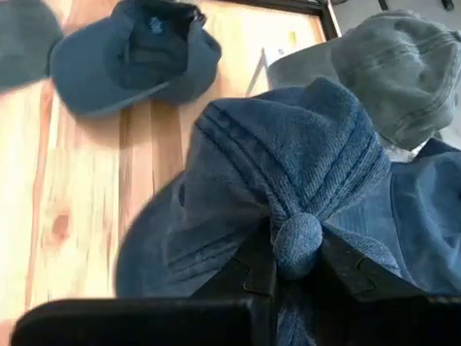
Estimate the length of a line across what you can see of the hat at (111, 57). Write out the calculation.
Actual span: about 24.9 cm
Endpoints: (51, 67), (216, 42)
Span in pixels = sqrt((216 - 51)^2 + (67 - 42)^2) = 167 px
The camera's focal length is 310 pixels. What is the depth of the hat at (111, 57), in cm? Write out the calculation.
Depth = focal length * actual span / span in pixels = 310 * 24.9 / 167 = 46.2 cm
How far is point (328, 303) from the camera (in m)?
0.07
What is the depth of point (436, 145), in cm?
38.0
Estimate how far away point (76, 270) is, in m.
0.37
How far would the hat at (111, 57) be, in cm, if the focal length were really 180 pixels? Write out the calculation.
Depth = focal length * actual span / span in pixels = 180 * 24.9 / 167 = 26.8 cm
